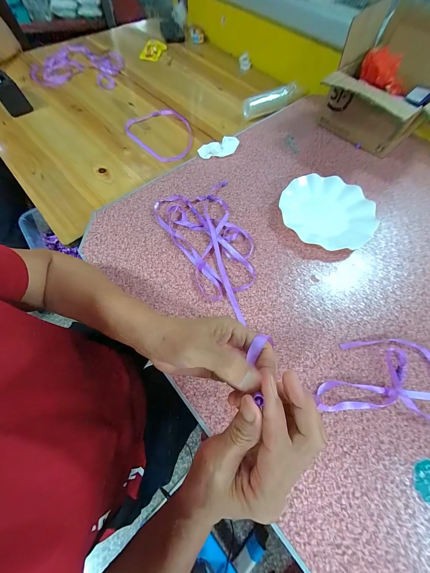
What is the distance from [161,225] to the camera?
40.6 centimetres

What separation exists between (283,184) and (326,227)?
0.470 feet

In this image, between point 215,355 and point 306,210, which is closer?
point 215,355

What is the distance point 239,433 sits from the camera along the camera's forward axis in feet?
0.507

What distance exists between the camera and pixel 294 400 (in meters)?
0.158

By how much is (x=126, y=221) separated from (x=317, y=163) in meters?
0.446

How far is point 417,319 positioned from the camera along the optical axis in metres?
0.335

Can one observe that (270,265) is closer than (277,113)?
Yes

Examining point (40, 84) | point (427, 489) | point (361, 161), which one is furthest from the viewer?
point (40, 84)

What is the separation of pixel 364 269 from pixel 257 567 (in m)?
1.116

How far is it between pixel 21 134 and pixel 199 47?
2.176 ft

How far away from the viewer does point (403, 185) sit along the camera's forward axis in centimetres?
44.8

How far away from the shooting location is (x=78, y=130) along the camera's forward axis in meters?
0.572

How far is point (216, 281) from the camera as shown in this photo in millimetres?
358

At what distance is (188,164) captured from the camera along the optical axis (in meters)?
0.477

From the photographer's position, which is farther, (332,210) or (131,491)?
(332,210)

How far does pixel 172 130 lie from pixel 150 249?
0.419 m

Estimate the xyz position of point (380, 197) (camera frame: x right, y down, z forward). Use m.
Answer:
(0.359, -0.193, 0.435)

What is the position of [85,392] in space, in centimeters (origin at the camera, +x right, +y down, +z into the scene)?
(-16.1, 13.1, 25.0)

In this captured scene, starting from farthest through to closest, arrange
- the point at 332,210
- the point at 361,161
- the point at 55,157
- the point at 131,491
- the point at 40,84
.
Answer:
the point at 40,84, the point at 55,157, the point at 361,161, the point at 332,210, the point at 131,491

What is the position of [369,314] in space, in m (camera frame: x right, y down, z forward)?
(0.260, 0.048, 0.338)

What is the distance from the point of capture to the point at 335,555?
226 millimetres

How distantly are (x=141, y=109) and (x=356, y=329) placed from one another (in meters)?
0.796
